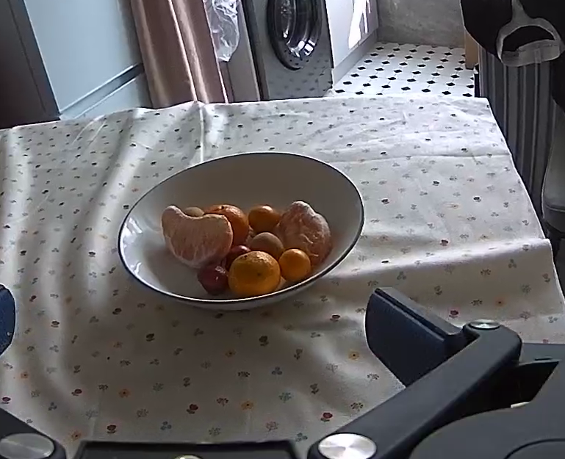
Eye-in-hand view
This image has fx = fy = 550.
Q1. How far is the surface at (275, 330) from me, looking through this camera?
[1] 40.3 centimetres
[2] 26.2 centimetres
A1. 1

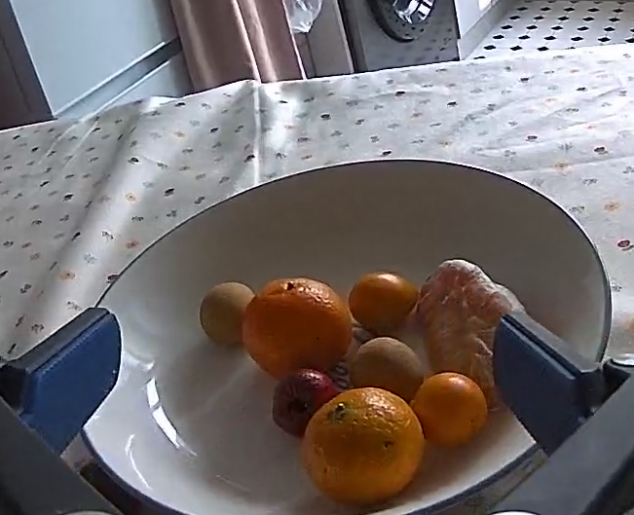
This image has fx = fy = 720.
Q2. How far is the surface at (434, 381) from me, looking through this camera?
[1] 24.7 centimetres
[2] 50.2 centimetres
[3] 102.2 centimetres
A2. 1

